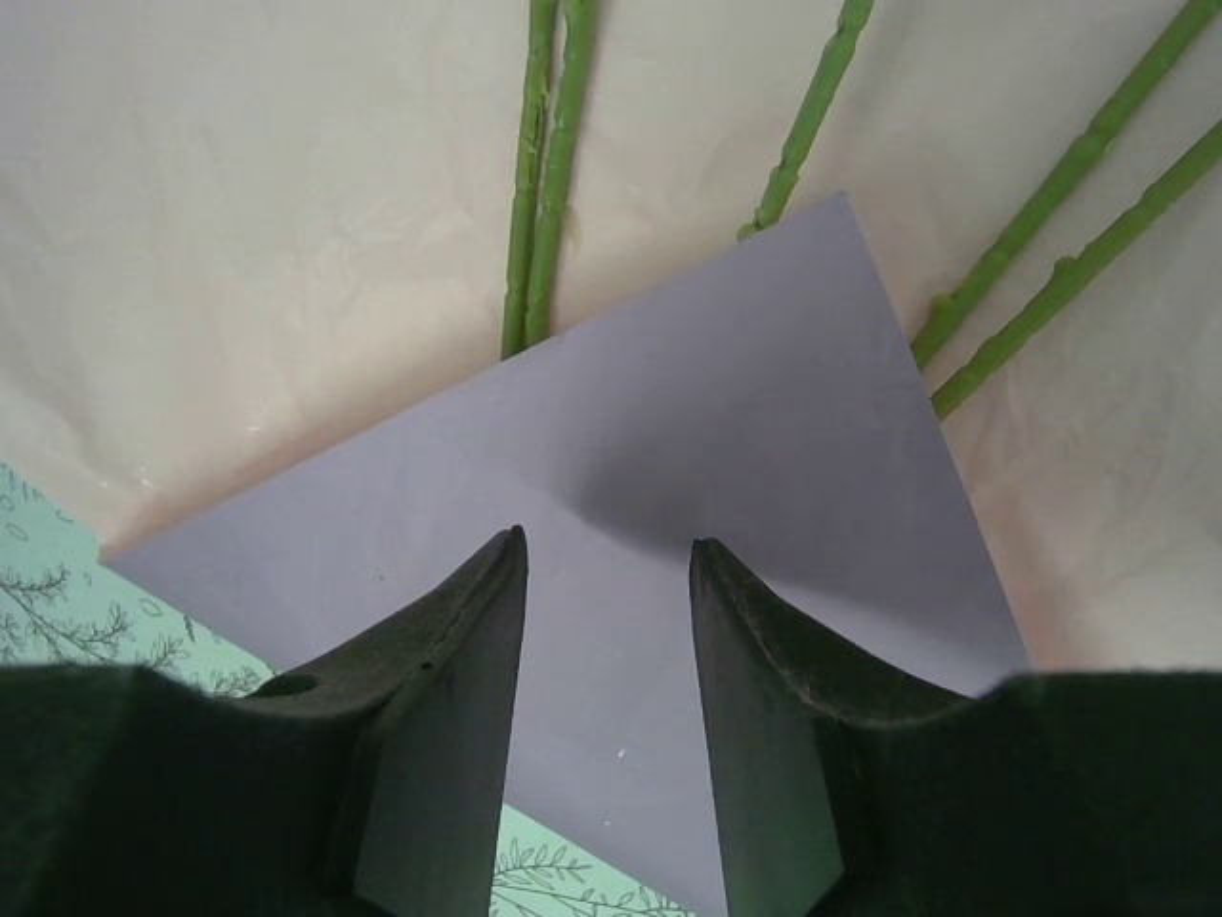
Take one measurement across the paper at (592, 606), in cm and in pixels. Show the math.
Actual size ~ 13.6 cm
Edges: (477, 378), (719, 859)
Size in pixels = sqrt((719 - 477)**2 + (859 - 378)**2) = 538 px
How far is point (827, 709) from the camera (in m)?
0.06
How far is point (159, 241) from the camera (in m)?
0.22
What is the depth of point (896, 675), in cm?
8.0
